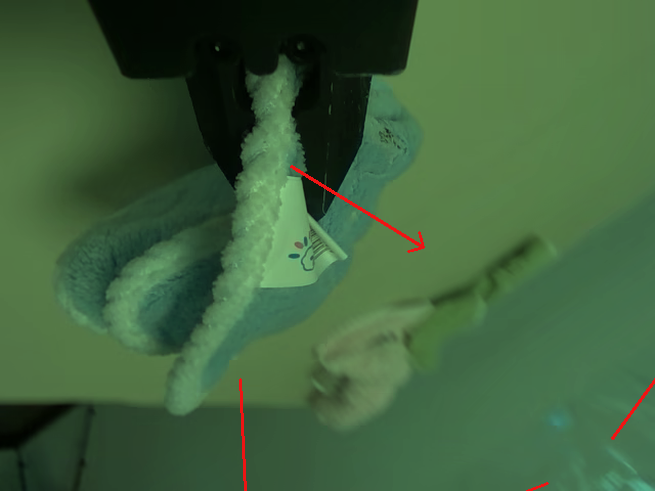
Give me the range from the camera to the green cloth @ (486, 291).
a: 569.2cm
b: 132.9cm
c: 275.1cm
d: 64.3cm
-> d: 64.3cm
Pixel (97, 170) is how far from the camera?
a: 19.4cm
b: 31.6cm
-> a: 19.4cm
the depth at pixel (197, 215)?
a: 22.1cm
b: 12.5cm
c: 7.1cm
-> b: 12.5cm
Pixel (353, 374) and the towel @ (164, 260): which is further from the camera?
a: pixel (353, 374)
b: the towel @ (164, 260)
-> a: pixel (353, 374)
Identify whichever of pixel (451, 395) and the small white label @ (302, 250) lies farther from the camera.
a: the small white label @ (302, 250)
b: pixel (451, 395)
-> b: pixel (451, 395)
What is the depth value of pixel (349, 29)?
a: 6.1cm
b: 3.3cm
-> a: 6.1cm
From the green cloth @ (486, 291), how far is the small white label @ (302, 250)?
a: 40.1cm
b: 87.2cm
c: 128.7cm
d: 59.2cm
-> d: 59.2cm
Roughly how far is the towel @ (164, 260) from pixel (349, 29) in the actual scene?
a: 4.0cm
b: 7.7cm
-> b: 7.7cm
